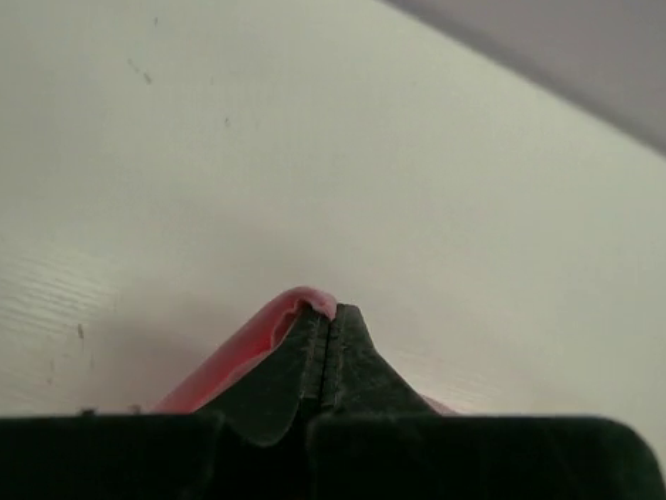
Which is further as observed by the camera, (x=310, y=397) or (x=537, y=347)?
(x=537, y=347)

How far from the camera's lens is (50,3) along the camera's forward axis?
0.36 metres

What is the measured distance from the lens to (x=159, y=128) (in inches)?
14.72

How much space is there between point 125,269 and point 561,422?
34.9 centimetres

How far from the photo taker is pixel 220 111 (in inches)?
15.36

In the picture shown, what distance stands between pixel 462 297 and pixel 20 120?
1.073 ft

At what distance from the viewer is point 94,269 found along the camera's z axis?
34.6 cm

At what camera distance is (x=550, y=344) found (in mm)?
455

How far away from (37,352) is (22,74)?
172mm

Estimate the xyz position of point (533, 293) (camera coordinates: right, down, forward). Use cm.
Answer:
(16.7, 3.6, 45.7)

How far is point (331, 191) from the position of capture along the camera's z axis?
1.341 feet

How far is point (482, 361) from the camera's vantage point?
16.91 inches

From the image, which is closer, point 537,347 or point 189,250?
point 189,250

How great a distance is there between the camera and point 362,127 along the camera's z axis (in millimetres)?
426

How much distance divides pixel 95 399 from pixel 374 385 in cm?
29.5

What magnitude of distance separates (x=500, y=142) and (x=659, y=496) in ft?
1.54

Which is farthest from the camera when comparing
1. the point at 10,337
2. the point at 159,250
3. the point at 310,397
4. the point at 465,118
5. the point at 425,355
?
the point at 465,118

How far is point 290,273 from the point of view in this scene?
1.275 ft

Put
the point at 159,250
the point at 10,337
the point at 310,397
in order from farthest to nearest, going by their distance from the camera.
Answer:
the point at 159,250, the point at 10,337, the point at 310,397

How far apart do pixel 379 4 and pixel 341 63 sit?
56 millimetres

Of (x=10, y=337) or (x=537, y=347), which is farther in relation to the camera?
(x=537, y=347)

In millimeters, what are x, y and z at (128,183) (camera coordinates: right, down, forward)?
(-131, -42, 361)

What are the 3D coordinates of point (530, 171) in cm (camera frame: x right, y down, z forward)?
(17.2, -6.9, 47.6)
